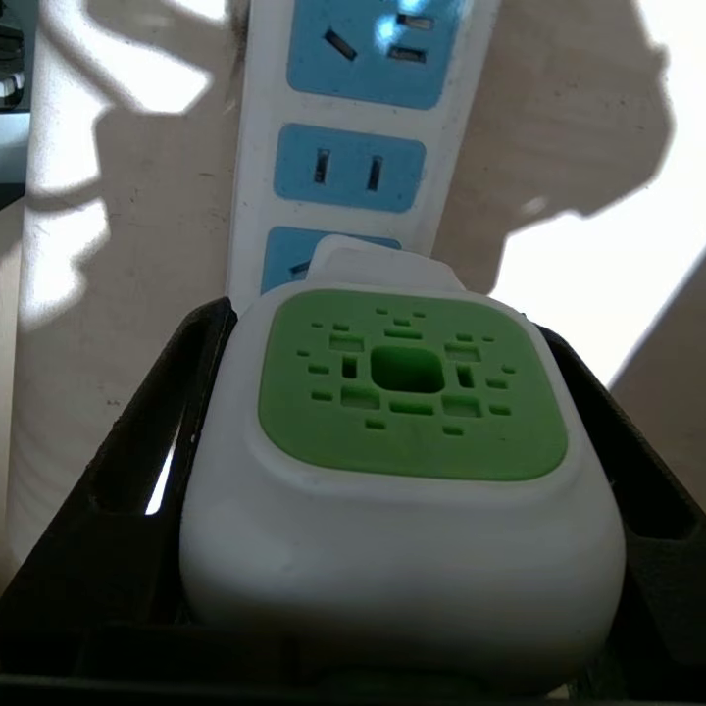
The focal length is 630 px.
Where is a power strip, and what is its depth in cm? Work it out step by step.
Position in the image: (362, 67)
Endpoints: (239, 144), (455, 162)
Size in the image = √((455 - 239)² + (162 - 144)²) = 217 px
Real size ≈ 5.1 cm
Distance = focal length × real size / size in the image = 630 × 5.1 / 217 = 14.8 cm
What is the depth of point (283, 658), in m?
0.06
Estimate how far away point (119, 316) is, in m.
0.20
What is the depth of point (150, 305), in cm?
19.8
